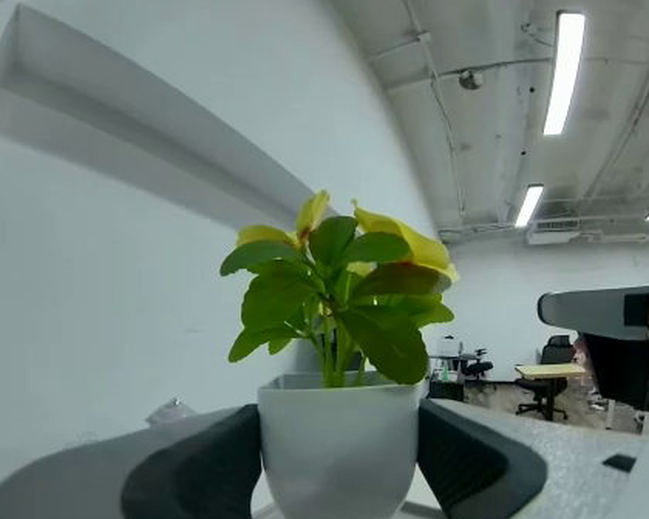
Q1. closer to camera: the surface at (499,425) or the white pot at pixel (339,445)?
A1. The surface at (499,425).

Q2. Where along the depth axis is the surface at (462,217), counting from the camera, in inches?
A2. 151.0 inches.

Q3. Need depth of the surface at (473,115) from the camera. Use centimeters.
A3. 213.1 centimeters.

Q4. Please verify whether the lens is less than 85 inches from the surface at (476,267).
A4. No.

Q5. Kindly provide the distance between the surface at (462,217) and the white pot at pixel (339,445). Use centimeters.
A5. 458.2 centimeters.

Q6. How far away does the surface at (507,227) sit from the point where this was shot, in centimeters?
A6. 392.2 centimeters.

